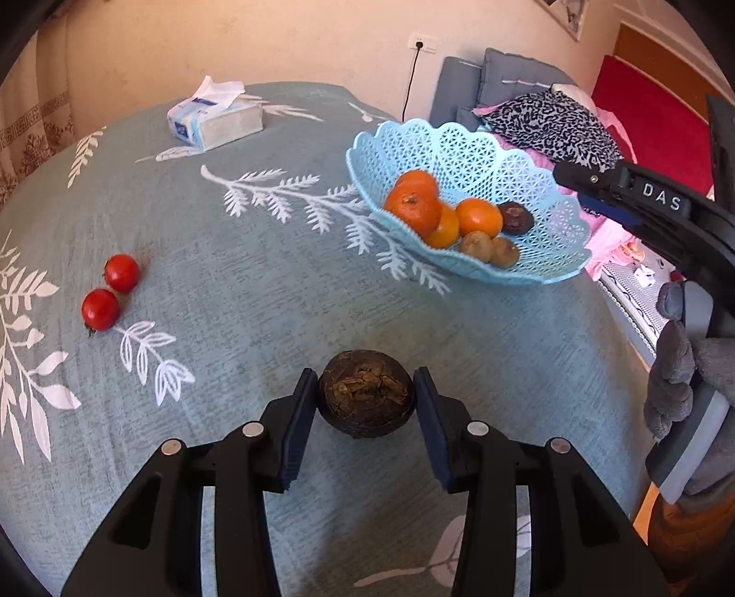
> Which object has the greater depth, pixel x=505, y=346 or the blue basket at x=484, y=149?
The blue basket at x=484, y=149, I'd say.
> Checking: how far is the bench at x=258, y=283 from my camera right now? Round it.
Roughly 0.17 m.
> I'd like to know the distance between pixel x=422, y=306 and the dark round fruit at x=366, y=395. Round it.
0.10 m or so.
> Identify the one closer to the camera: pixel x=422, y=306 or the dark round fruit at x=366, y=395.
Looks like the dark round fruit at x=366, y=395.
